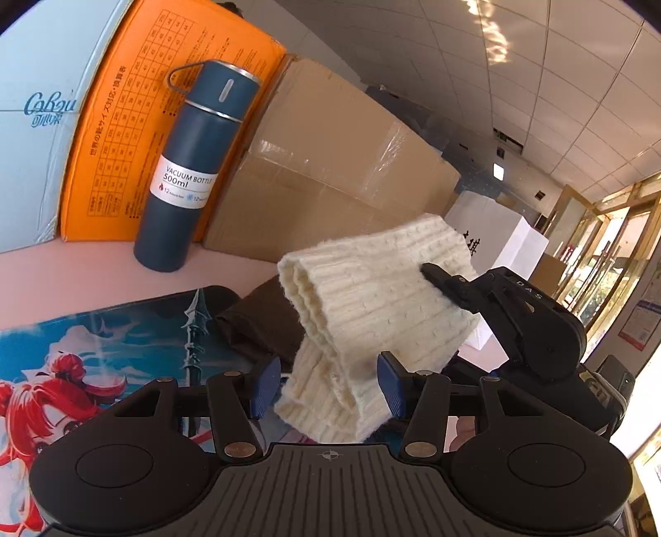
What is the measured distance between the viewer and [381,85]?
487.2 cm

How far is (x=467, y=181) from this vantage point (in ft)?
18.910

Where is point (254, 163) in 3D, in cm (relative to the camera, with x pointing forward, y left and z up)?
(34.0, 9.2, 14.5)

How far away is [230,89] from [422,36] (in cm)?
353.2

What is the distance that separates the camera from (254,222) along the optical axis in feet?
1.281

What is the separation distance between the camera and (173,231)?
0.922 feet

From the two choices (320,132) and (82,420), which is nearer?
(82,420)

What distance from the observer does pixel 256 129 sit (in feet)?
1.040

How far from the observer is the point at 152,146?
0.856 ft

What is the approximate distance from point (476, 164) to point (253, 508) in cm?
679.7

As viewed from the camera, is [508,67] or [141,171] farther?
[508,67]

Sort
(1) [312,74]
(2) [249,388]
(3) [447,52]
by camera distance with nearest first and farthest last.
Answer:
(2) [249,388] → (1) [312,74] → (3) [447,52]

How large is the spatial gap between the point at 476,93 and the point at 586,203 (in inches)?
91.20

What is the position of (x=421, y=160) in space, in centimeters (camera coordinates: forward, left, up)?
(47.3, -15.1, 20.9)

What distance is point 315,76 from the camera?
30.8 centimetres

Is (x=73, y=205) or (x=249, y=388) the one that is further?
(x=73, y=205)

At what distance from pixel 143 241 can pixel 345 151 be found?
27.9 cm

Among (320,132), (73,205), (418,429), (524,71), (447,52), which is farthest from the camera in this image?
(447,52)

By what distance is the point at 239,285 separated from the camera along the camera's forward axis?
35.4cm

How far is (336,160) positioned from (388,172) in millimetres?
101

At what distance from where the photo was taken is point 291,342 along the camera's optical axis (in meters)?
0.253

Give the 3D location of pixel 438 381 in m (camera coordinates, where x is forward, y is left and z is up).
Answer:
(0.095, -0.036, -0.032)

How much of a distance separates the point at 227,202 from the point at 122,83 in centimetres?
19.6
